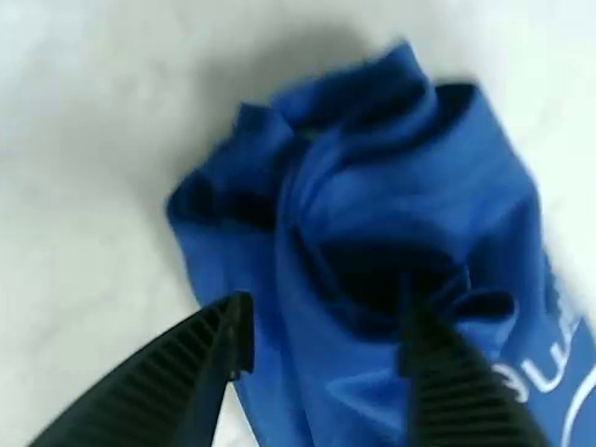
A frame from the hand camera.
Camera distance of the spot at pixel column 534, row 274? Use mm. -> Approximately 151 millimetres.
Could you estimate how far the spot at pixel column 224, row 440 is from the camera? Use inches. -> It's 7.9 inches away.
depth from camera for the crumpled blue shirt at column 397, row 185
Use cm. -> 14.4 centimetres from the camera.
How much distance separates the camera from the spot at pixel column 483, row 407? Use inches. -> Depth: 3.7 inches.
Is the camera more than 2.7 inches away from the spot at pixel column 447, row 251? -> yes
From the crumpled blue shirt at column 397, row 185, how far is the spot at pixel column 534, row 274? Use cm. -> Roughly 4.5 centimetres in a straight line.
